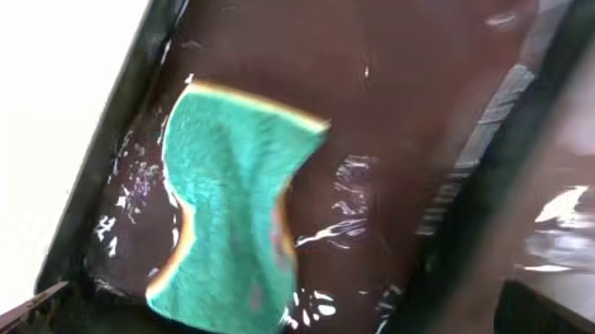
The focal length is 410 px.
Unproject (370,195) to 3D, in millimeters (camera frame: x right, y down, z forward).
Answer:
(40, 16, 228)

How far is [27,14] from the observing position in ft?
0.600

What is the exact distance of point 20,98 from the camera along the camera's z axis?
0.191 metres

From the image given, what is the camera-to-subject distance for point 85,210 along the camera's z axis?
0.651 feet

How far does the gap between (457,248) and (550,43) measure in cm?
12.4

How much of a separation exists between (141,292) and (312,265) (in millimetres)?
94

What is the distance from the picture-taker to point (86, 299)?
0.701ft

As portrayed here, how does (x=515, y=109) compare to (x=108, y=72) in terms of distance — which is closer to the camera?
(x=108, y=72)

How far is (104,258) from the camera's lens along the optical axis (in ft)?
0.699

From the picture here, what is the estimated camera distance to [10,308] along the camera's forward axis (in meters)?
0.215

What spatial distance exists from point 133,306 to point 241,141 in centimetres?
11.3

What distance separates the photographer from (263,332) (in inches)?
8.15

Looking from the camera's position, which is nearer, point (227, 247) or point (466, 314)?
point (227, 247)

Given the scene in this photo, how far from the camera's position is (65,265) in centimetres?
19.8

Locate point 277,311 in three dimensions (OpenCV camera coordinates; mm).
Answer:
(-10, 72, 206)

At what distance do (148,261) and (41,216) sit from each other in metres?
0.058

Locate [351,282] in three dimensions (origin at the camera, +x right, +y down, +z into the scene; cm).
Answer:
(3.1, 6.7, 23.9)

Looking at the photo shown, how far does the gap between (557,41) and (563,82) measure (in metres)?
0.024

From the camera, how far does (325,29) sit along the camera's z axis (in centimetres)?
20.2

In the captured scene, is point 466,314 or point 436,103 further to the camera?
point 466,314

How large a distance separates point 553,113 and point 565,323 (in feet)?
0.652
